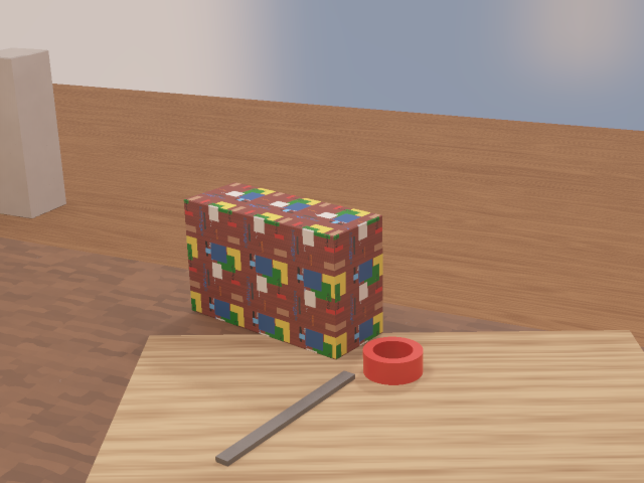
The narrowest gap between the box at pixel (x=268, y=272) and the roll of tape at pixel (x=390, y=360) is 2.4 cm.
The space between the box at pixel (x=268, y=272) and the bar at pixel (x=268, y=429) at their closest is 2.7 cm.
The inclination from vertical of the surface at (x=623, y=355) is 90 deg.
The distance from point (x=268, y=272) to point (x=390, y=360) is 13.6 cm.
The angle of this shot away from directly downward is 70 deg.
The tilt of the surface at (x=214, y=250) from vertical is 0 deg.
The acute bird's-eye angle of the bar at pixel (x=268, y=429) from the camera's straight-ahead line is 37 deg.
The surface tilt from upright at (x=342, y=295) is 0 deg.
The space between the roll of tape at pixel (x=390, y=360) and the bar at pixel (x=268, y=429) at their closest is 0.9 cm.
